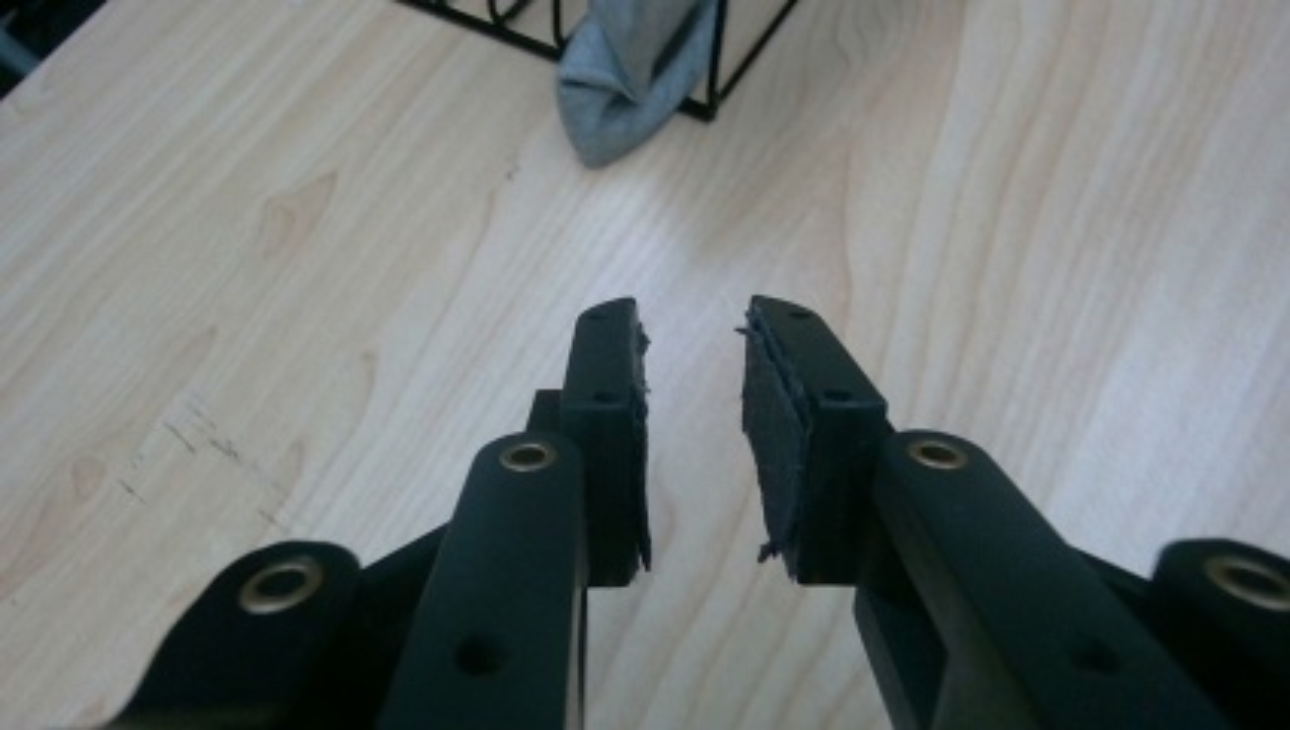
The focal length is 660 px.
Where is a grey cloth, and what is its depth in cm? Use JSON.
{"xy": [637, 53], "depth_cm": 19.6}
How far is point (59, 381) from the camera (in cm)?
22.2
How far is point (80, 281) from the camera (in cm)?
23.8
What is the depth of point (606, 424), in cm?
8.2
